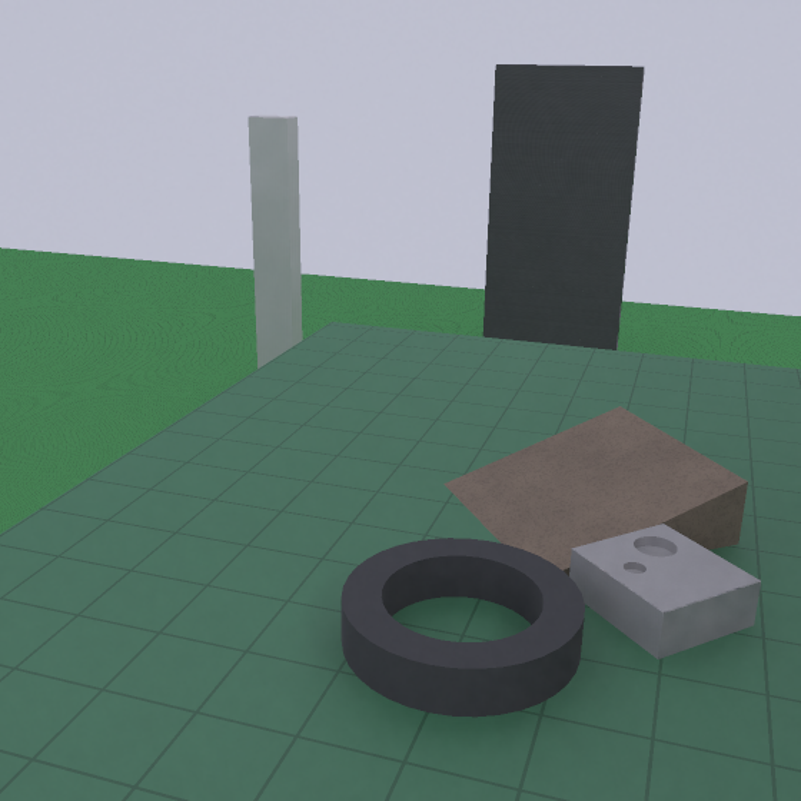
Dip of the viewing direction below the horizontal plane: 20 degrees
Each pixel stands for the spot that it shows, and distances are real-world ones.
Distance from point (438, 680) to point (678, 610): 12.1 cm
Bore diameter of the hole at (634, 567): 1.1 cm
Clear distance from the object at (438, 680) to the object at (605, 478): 1.4 cm
